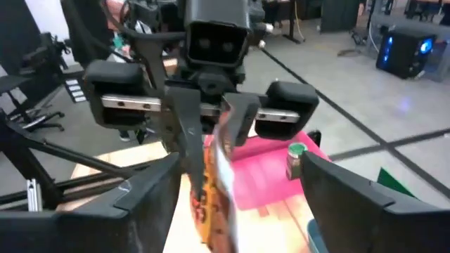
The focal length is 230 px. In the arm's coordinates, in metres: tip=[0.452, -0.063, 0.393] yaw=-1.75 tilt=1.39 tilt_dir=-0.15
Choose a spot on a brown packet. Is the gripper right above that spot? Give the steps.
Brown packet: at (221, 227)
Going straight down, the gripper lands: below the image
Gap right in the image ≈ -0.015 m
Gap up in the image ≈ -0.012 m (as if seen from straight overhead; perspective puts the point's pixel above the landing spot)
Image right, in the arm's axes = (cos(yaw), sin(yaw)) = (cos(-1.75), sin(-1.75)) = (-0.178, -0.984)
Image up, in the arm's axes = (-sin(yaw), cos(yaw)) = (0.984, -0.178)
Move = gap right × image right + gap up × image up = -0.015 × (-0.178, -0.984) + (-0.012) × (0.984, -0.178) = (-0.009, 0.017) m
New position = tip + move = (0.452, -0.063) + (-0.009, 0.017) = (0.443, -0.046) m
Length of the move = √((-0.009)² + 0.017²) = 0.019 m
Lined up (within 0.02 m)? 0.019 < 0.02, so yes
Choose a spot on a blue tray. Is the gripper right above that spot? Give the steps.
Blue tray: at (313, 232)
Going straight down, the gripper lands: below the image
Gap right in the image ≈ 0.120 m
Gap up in the image ≈ 0.186 m
Image right, in the arm's axes = (cos(yaw), sin(yaw)) = (cos(-1.75), sin(-1.75)) = (-0.178, -0.984)
Image up, in the arm's axes = (-sin(yaw), cos(yaw)) = (0.984, -0.178)
Move = gap right × image right + gap up × image up = 0.120 × (-0.178, -0.984) + 0.186 × (0.984, -0.178) = (0.162, -0.151) m
New position = tip + move = (0.452, -0.063) + (0.162, -0.151) = (0.614, -0.214) m
Length of the move = √(0.162² + (-0.151)²) = 0.221 m
Lined up (within 0.02 m)? 0.221 ≥ 0.02, so no
